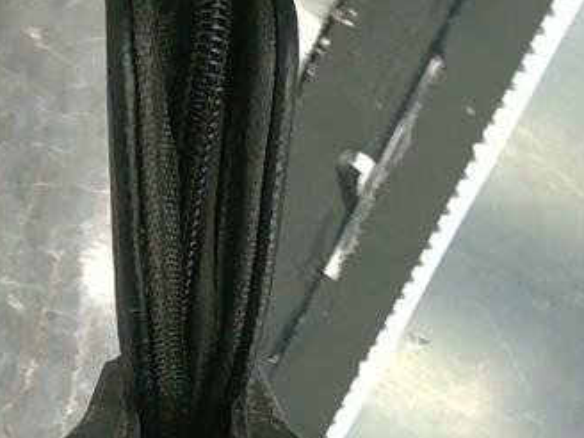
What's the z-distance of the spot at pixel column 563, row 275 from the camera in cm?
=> 46.8 cm.
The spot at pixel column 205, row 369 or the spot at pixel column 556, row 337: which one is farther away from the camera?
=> The spot at pixel column 556, row 337.
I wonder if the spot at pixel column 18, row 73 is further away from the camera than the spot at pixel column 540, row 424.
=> No.
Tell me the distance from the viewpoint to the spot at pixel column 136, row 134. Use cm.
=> 9.8 cm.
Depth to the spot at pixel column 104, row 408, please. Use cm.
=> 10.6 cm.
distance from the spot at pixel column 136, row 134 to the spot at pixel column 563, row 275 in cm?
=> 42.0 cm.
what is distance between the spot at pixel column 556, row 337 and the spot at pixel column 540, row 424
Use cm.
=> 6.6 cm.
